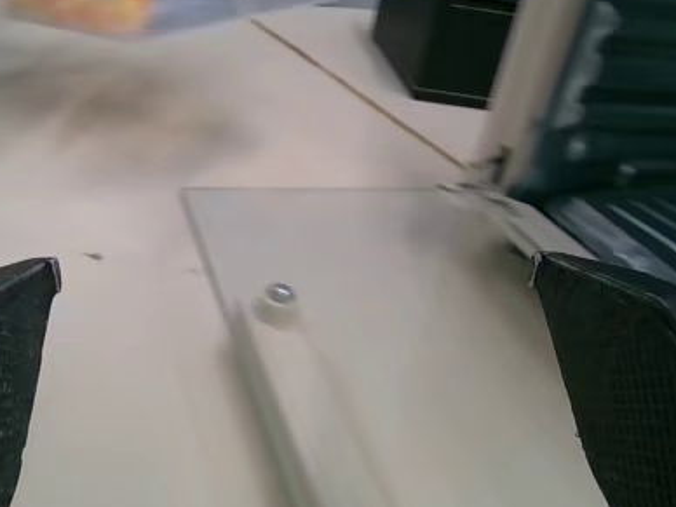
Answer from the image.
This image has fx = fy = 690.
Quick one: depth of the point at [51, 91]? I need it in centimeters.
41.0 cm.
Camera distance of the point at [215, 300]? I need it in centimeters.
26.4 cm.
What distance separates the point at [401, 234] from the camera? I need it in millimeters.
339 mm.
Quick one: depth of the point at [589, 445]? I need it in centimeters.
9.1 cm.
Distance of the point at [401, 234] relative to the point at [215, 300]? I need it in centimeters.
11.1 cm.
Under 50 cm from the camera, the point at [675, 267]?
Yes.
